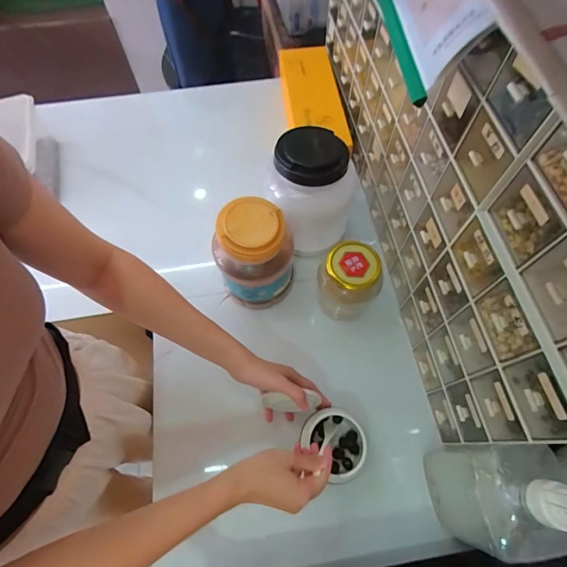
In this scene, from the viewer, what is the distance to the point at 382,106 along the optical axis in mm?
592

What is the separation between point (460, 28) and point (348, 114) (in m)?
0.512

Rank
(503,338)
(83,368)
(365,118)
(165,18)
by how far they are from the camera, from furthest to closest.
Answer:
(165,18) > (365,118) > (83,368) > (503,338)

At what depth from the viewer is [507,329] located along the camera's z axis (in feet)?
1.251

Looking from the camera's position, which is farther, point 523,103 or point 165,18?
point 165,18

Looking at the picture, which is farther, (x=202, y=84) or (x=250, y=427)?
(x=202, y=84)

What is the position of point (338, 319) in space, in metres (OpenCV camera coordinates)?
(0.104, 0.066, 0.665)

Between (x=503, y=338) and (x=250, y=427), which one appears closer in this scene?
(x=503, y=338)

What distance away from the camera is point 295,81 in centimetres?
83.6

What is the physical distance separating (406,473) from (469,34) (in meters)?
0.580

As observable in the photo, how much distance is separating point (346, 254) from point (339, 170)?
0.133 metres

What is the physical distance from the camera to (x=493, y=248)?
36.7 centimetres

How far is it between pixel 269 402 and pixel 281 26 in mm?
1163

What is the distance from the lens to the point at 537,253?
0.324m

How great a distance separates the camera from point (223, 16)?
3.116 feet

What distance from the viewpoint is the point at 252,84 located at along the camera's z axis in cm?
101.2

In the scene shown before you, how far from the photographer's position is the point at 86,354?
0.511m

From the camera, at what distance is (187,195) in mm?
1462

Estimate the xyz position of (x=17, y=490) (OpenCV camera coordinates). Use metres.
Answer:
(-0.251, 0.195, 0.351)

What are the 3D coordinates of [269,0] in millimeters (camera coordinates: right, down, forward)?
(-44, -929, 1125)

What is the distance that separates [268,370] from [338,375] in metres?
0.190

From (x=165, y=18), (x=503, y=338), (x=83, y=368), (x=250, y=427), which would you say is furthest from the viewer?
(x=165, y=18)

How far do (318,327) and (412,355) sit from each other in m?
0.173
